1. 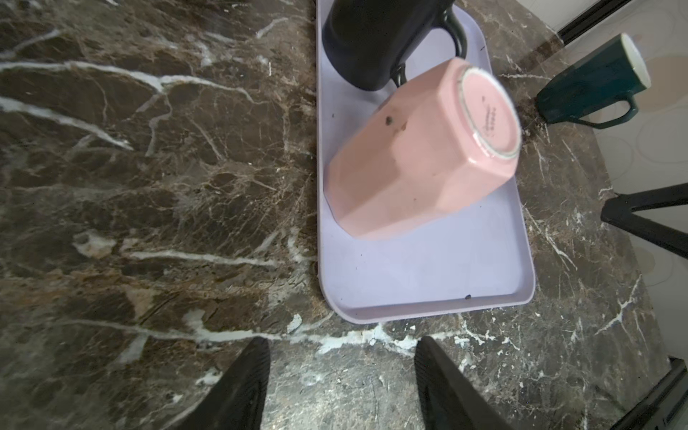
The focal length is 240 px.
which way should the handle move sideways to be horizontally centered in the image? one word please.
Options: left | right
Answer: left
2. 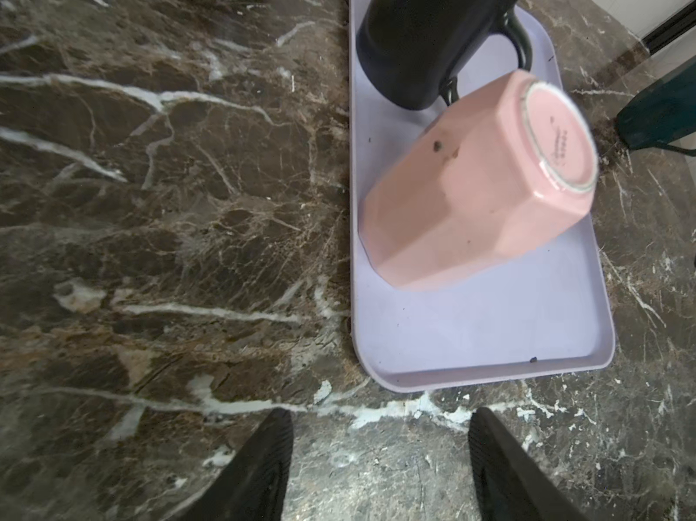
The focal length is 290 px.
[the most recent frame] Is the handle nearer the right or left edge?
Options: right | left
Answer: right
